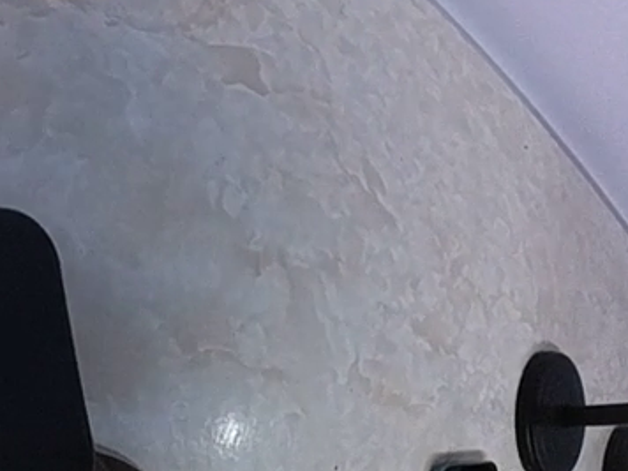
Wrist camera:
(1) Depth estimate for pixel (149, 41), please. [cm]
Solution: Its depth is about 30 cm.
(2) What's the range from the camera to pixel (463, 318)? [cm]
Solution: Pixel (463, 318) sits about 43 cm away.
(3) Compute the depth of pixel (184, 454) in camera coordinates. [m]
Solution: Looks like 0.27 m.
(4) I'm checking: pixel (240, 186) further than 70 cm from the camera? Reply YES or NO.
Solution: NO
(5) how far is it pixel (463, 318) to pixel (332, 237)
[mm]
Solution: I get 135 mm.
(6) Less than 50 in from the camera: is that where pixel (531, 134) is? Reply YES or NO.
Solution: YES
